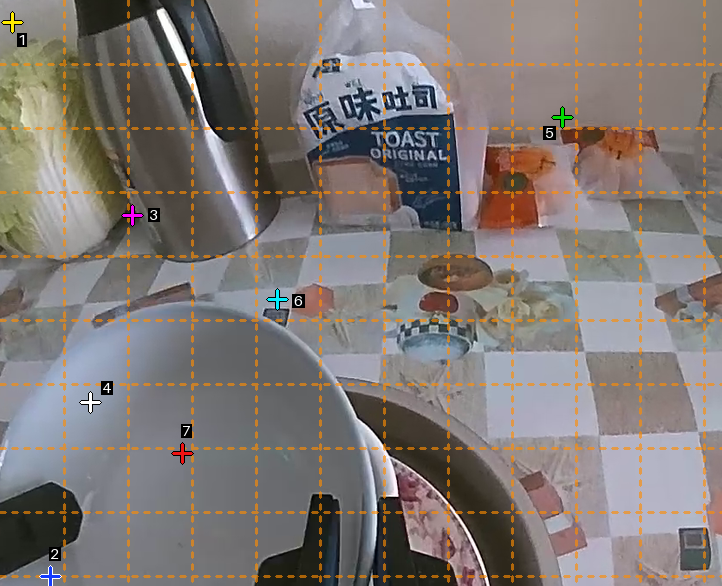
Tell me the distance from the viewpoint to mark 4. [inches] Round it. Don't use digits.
Six inches.
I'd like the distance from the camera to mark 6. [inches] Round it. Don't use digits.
Fifteen inches.
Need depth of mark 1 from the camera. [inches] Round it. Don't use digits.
Seventeen inches.
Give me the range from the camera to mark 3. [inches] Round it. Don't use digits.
Twenty inches.
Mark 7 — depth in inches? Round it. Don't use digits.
Six inches.
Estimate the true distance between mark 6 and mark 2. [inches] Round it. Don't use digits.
Eleven inches.
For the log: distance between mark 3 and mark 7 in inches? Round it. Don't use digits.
Seventeen inches.
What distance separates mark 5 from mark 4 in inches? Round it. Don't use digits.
Nineteen inches.
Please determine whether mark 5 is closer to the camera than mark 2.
No.
